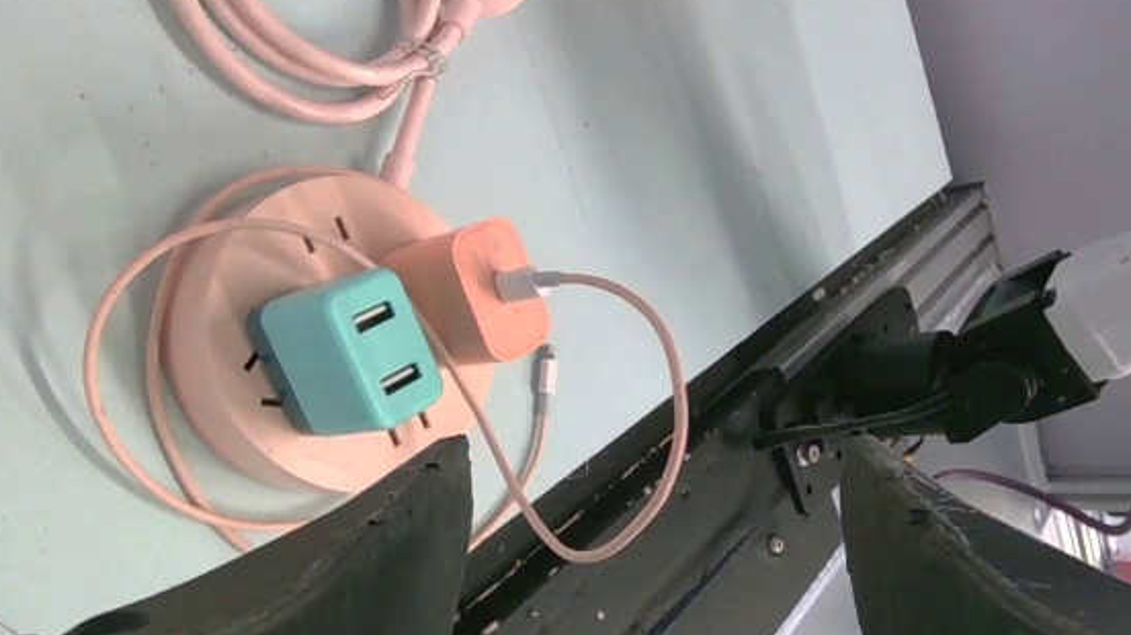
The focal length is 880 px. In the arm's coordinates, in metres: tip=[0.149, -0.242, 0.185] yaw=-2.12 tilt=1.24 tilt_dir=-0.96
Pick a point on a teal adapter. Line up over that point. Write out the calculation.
Teal adapter: at (334, 334)
Where the gripper would land: (206, 481)
Error right in the image ≈ 0.000 m
Error up in the image ≈ 0.035 m
Image right, in the arm's axes = (cos(yaw), sin(yaw)) = (cos(-2.12), sin(-2.12)) = (-0.522, -0.853)
Image up, in the arm's axes = (-sin(yaw), cos(yaw)) = (0.853, -0.522)
Move = error right · image right + error up · image up = 0.000 · (-0.522, -0.853) + 0.035 · (0.853, -0.522) = (0.030, -0.018) m
New position = tip + move = (0.149, -0.242) + (0.030, -0.018) = (0.179, -0.260) m
Length of the move = √(0.030² + (-0.018)²) = 0.035 m
Lined up before moving (within 0.02 m)? 0.035 ≥ 0.02, so no
